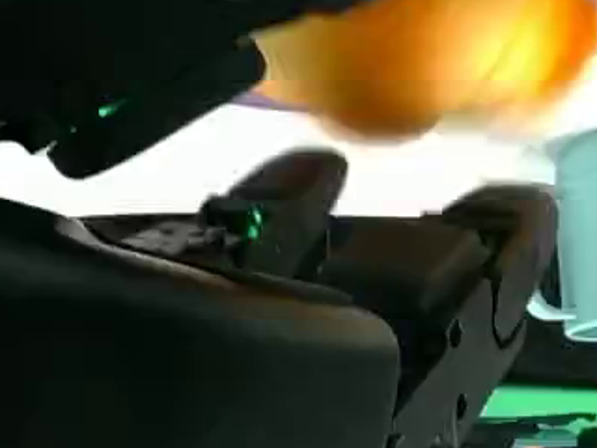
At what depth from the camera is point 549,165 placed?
15.26 inches

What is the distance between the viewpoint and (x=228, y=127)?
1.144ft

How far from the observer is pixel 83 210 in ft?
1.50

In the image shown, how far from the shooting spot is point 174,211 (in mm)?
462

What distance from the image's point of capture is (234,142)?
0.36 meters

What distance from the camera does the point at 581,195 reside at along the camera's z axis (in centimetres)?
34.5
